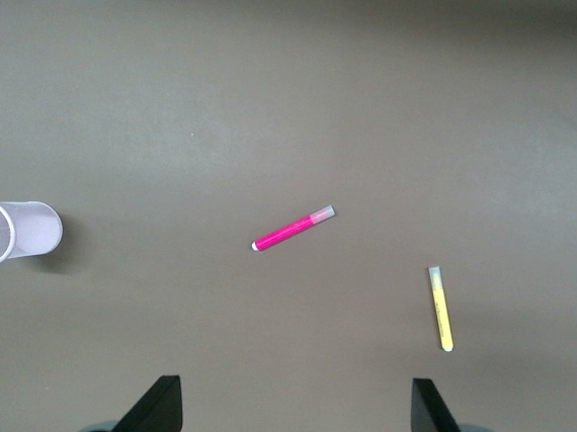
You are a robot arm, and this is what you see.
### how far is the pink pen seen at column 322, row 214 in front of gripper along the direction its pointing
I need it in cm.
The pink pen seen at column 322, row 214: 43.2 cm.

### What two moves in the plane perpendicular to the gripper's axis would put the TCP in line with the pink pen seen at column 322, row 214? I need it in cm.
Move 0.9 cm right and 5.4 cm up.

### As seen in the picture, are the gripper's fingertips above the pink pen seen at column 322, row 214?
No.

